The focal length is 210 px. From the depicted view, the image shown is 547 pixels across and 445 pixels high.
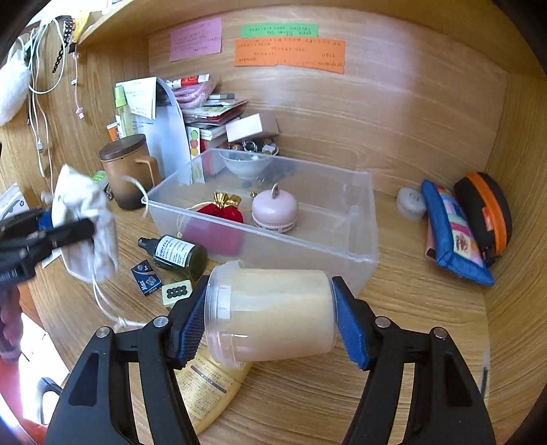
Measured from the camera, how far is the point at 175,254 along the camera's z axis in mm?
203

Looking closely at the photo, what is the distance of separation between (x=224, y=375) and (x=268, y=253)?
0.116 meters

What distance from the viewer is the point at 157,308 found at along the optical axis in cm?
19.2

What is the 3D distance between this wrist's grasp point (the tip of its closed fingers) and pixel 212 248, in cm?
12.0

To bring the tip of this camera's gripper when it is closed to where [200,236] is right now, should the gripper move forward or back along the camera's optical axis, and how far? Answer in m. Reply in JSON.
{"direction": "forward", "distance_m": 0.091}

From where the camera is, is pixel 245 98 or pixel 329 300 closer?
pixel 329 300

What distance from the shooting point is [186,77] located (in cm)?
36.0

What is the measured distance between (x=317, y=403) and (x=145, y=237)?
29.8 cm

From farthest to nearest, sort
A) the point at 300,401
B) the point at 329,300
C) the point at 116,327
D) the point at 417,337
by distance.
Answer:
the point at 116,327 > the point at 300,401 > the point at 329,300 > the point at 417,337

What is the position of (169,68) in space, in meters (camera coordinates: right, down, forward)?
(-0.241, -0.379, 0.352)

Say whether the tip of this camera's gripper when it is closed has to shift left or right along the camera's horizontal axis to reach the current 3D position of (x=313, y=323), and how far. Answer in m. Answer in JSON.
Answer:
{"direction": "right", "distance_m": 0.020}

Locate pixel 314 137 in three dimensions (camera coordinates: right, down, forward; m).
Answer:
(0.083, -0.170, 0.364)

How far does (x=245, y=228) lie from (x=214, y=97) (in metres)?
0.293

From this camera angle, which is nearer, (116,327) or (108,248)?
(108,248)

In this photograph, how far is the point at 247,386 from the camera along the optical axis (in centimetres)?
14.3

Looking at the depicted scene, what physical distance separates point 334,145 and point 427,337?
362mm

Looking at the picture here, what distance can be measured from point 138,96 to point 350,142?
38.5 cm

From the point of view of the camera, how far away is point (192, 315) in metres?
0.080

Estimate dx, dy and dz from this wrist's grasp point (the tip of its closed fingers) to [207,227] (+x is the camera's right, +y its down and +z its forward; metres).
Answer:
(-0.064, -0.037, 0.074)

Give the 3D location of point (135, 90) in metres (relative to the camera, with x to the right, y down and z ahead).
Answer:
(-0.234, -0.238, 0.250)

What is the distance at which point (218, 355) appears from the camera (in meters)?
0.093

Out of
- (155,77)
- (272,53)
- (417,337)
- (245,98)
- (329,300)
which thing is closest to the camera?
(417,337)

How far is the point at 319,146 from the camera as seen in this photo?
1.216 ft

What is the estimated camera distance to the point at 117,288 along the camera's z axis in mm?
202

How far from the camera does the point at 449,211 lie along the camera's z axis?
228mm

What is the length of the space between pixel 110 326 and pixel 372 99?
1.612 ft

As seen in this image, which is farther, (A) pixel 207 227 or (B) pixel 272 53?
(B) pixel 272 53
